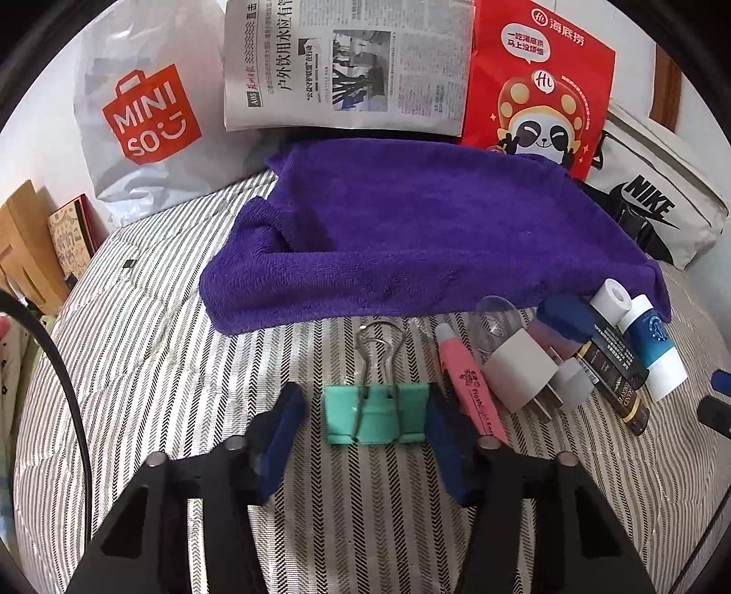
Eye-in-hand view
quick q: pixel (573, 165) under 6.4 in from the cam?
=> No
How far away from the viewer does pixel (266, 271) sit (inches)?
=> About 4.9 in.
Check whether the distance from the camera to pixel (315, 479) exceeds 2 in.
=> Yes
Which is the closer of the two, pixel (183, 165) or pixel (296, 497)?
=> Going with pixel (296, 497).
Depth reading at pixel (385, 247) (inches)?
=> The depth is 7.3 in.
